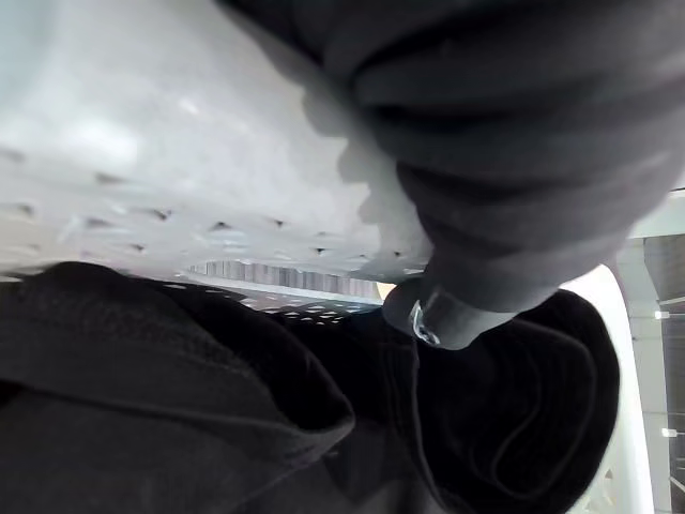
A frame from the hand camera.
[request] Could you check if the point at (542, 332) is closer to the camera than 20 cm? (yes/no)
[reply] Yes.
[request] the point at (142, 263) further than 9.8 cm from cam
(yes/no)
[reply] No.
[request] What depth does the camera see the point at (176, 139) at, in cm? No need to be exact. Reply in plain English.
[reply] It's 5 cm away.
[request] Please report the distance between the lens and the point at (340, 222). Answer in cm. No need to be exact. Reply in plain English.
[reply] Close to 7 cm.
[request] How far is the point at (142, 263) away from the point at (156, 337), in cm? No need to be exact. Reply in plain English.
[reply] Straight line: 2 cm.
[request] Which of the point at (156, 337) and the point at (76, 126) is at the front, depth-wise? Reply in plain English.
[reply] The point at (76, 126) is the nearer one.
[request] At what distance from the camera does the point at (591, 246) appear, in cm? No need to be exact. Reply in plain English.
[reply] Estimated at 6 cm.
